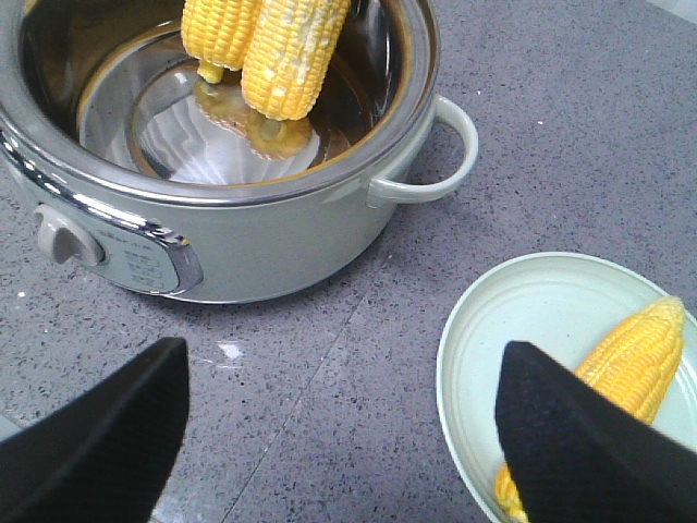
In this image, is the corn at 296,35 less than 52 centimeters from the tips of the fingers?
Yes.
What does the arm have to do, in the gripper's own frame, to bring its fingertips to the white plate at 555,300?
14.6 centimeters right; 10.1 centimeters down; 23.5 centimeters forward.
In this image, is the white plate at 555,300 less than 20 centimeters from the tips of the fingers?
No.
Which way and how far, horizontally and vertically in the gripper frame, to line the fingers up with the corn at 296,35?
2.7 centimeters left; 7.1 centimeters up.
